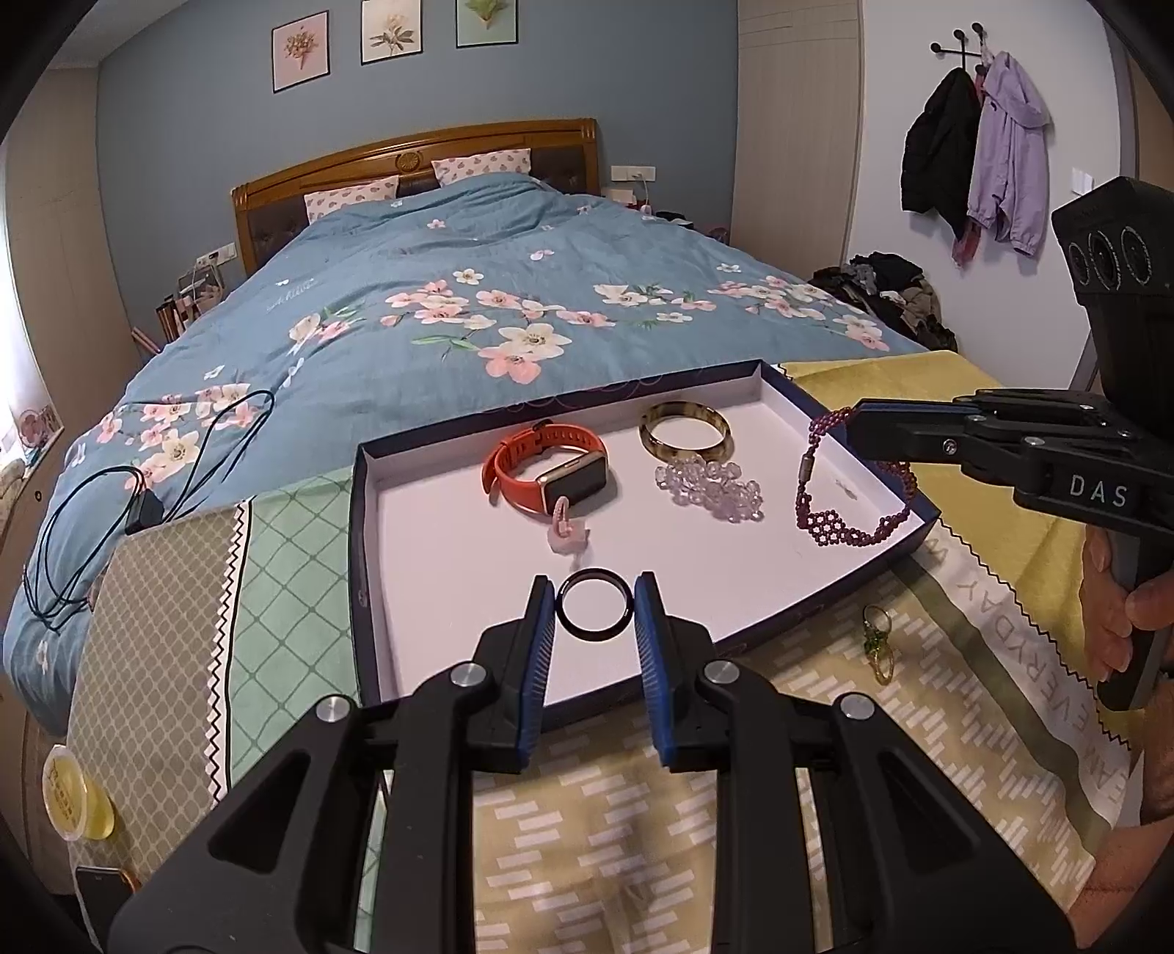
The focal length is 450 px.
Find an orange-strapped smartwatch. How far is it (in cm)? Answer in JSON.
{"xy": [577, 478], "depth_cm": 24.5}
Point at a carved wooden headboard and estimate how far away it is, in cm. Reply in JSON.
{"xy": [564, 157], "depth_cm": 176.8}
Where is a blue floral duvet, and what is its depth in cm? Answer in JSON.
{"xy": [495, 289], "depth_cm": 77.7}
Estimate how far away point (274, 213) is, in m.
1.443
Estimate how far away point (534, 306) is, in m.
0.740
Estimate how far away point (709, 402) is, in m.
0.330
